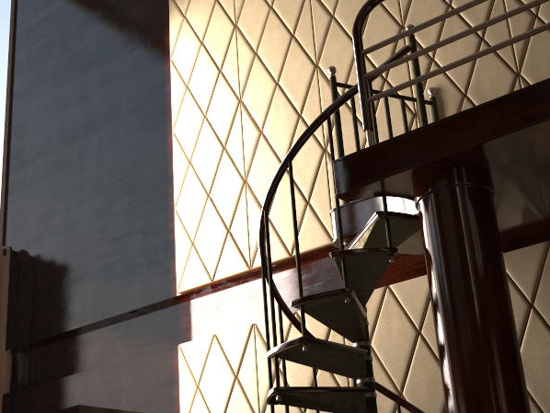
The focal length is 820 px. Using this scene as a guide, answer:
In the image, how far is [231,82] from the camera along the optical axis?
5.53 meters

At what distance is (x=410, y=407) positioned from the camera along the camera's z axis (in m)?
3.88

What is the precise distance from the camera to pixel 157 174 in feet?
18.8

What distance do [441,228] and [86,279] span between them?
338 centimetres

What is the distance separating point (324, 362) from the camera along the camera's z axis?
351 cm

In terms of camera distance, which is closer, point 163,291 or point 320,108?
point 320,108

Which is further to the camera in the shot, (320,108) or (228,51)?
(228,51)

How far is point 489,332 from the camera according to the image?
2944 mm

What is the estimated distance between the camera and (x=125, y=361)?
5391 mm

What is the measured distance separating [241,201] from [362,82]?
1.80 metres

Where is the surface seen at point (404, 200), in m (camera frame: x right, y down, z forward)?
(0.59, -0.03, 3.68)

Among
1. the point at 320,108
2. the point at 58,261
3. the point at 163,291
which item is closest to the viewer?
the point at 320,108

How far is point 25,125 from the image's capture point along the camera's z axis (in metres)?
6.89

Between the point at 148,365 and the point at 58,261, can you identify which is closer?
the point at 148,365

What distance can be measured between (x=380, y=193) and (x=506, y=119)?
625 mm

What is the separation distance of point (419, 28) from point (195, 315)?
8.39ft

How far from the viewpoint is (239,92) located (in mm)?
5456

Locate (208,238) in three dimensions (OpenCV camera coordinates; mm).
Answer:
(-422, 207, 5221)

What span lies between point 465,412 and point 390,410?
4.14ft

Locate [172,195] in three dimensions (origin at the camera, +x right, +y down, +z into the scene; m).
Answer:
(-0.69, -0.07, 5.59)

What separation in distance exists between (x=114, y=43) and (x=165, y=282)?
213 cm

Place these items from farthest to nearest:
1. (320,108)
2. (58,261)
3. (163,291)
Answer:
(58,261), (163,291), (320,108)

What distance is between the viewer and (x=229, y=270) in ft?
16.5
